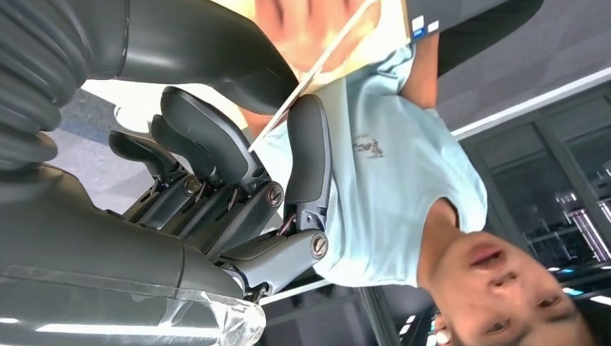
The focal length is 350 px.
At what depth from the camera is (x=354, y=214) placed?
1.645 ft

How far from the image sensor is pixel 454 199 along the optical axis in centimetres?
59.2

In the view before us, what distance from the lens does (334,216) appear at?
49.1 centimetres

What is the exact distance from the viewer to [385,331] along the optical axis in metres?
2.611

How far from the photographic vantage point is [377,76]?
681 mm

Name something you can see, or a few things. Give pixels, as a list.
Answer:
- thin card (305, 83)

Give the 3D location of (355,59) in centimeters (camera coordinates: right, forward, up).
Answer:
(7.9, 56.2, 18.2)

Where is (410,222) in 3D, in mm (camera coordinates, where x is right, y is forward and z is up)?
(160, 541, -77)

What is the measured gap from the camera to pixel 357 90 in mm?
632

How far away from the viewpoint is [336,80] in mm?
550

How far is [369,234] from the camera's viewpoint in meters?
0.506
